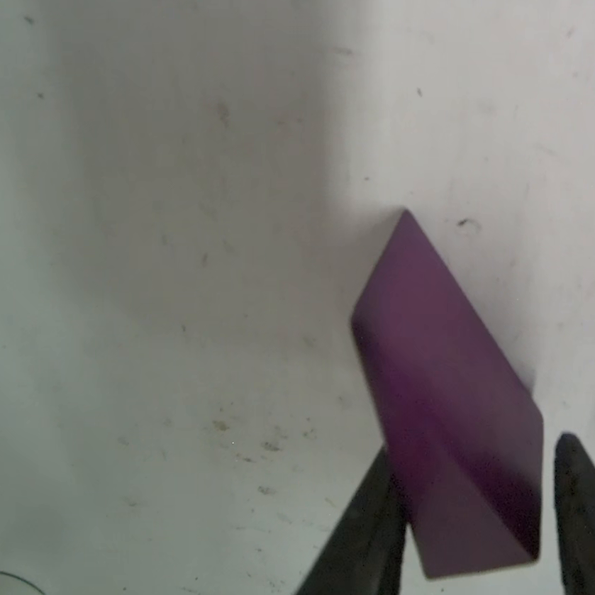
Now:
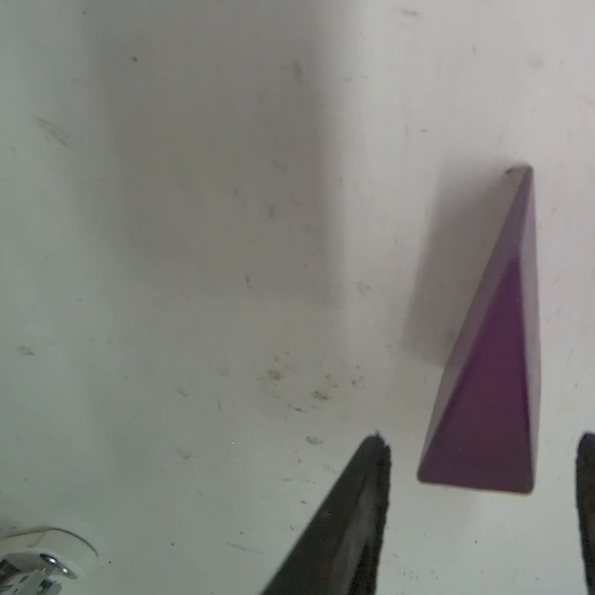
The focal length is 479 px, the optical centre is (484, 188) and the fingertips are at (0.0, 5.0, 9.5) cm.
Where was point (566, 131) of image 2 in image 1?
[524, 182]
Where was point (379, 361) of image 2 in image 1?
[329, 414]
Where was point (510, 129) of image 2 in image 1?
[461, 178]
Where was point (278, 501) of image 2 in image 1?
[232, 548]
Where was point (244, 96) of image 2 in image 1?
[168, 138]
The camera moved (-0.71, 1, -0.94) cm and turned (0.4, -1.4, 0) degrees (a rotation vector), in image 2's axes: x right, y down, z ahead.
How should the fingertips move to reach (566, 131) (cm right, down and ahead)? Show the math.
In image 1: (524, 182)
Lens distortion: small
Corrected for the turn = (524, 182) rotated by (-0.4, 1.4, 0) degrees = (536, 185)
Disparity in y = 185 − 131 = 54 px
Pixels from centre = 185 − 188 = -3 px
Depth = (focal length × move down − pixels from centre × move ahead) ÷ disparity = (479 × 1 − (-3) × (-0.94)) ÷ 54 = (479 − 2.82) ÷ 54 = 476.18 ÷ 54 = 8.8 cm
Right of the camera = (x − centre x) × depth ÷ focal length = (566 − 484) × 8.8 ÷ 479 = 1.5 cm
Down from the camera = (y − centre y) × depth ÷ focal length = (131 − 188) × 8.8 ÷ 479 = -1.0 cm
From the fingertips = (right, down, depth) − fingertips = (1.5, -1.0, 8.8) − (0.0, 5.0, 9.5) = (1.5, -6.0, -0.7) cm
Between the fingers? no
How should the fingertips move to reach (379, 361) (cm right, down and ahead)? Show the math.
In image 1: (329, 414)
Lens distortion: small
Corrected for the turn = (329, 414) rotated by (-0.4, 1.4, 0) degrees = (341, 416)
Disparity in y = 416 − 361 = 55 px
Pixels from centre = 416 − 188 = 228 px
Depth = (focal length × move down − pixels from centre × move ahead) ÷ disparity = (479 × 1 − 228 × (-0.94)) ÷ 55 = (479 − (-214.32)) ÷ 55 = 693.32 ÷ 55 = 12.6 cm
Right of the camera ≈ -2.8 cm
Down from the camera ≈ 4.3 cm
From the fingertips = (right, down, depth) − fingertips = (-2.8, 4.3, 12.6) − (0.0, 5.0, 9.5) = (-2.8, -0.7, 3.1) cm
Between the fingers? no
